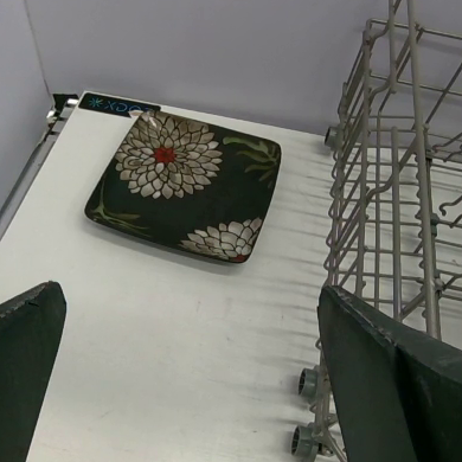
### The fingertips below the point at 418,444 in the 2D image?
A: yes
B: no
B

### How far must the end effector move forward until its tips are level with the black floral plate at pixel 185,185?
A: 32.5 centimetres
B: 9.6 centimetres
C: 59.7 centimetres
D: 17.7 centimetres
A

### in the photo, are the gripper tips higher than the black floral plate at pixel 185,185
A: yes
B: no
B

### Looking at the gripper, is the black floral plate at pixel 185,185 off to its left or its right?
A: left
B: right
A

